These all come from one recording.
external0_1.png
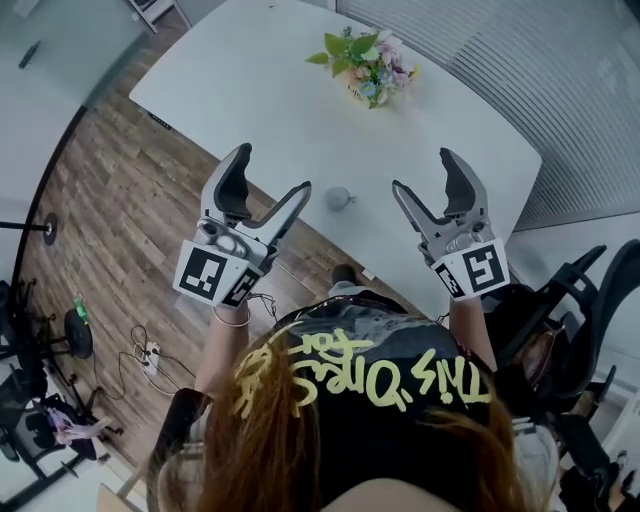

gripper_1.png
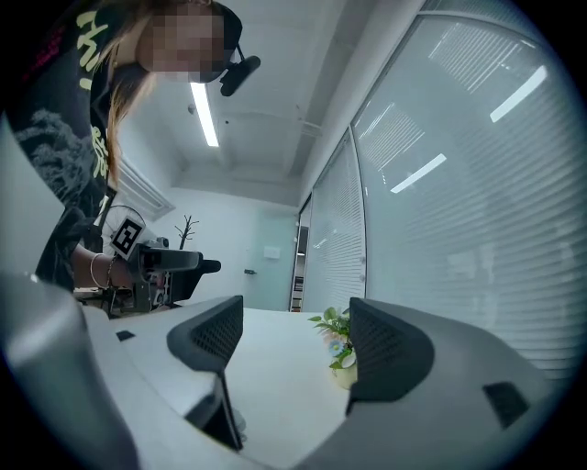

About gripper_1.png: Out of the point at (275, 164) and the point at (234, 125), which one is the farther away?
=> point at (275, 164)
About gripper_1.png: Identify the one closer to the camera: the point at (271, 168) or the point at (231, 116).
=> point at (231, 116)
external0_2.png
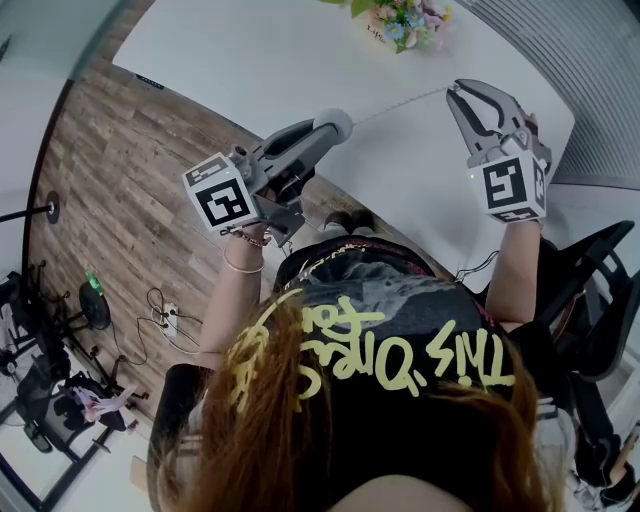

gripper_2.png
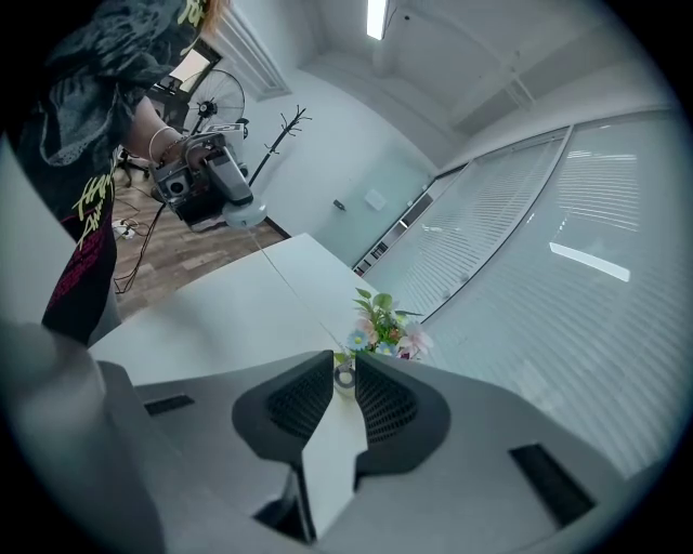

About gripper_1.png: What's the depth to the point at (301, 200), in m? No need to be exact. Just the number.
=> 2.7
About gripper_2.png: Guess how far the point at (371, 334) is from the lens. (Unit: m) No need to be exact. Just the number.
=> 0.3
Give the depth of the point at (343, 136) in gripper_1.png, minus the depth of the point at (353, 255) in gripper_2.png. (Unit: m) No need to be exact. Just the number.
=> -1.3
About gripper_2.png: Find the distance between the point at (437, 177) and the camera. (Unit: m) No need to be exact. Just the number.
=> 2.0
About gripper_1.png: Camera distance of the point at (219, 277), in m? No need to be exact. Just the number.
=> 2.2
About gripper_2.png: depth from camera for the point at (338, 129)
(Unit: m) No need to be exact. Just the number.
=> 1.9
